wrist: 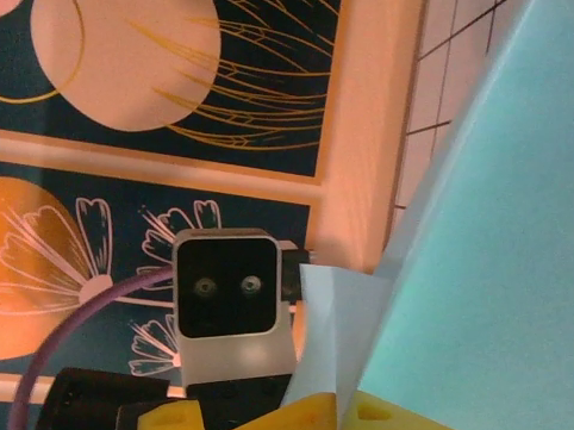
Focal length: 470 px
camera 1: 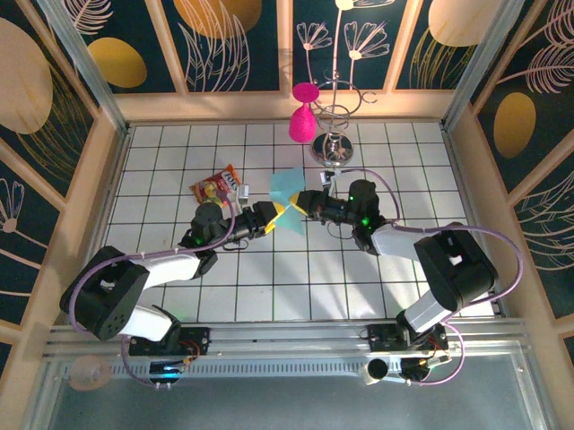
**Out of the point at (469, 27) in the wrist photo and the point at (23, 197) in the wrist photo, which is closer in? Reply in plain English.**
The point at (469, 27) in the wrist photo sits closer.

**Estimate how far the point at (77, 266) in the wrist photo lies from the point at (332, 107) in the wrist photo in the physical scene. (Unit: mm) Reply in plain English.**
439 millimeters or so.

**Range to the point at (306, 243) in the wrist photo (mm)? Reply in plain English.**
Roughly 718 millimeters from the viewpoint.

